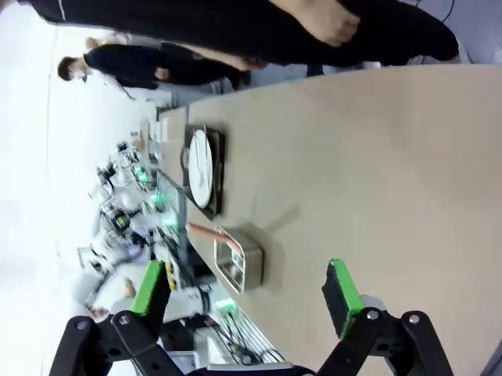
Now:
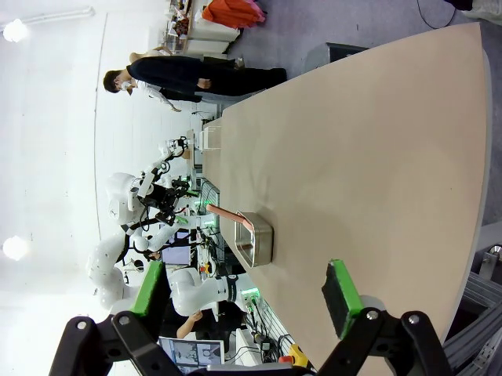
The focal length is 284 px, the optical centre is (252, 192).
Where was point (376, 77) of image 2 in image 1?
[424, 101]
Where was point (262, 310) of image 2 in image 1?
[239, 322]
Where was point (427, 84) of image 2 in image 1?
[493, 126]
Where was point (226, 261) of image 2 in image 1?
[188, 262]
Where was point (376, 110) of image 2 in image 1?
[423, 141]
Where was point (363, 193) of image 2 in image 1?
[397, 233]
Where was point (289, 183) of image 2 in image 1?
[287, 203]
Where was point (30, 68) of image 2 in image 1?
out of view
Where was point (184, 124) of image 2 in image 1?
[138, 113]
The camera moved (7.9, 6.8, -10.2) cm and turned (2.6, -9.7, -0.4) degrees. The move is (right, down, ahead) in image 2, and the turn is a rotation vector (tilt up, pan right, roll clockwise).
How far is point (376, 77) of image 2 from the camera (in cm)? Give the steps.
Match in image 1: (424, 101)
Lens distortion: too large to triangulate
Depth by eye: about 35.5 cm
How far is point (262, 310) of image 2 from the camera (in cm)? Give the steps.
Match in image 1: (239, 322)
Lens distortion: too large to triangulate
Depth by eye: about 123.6 cm
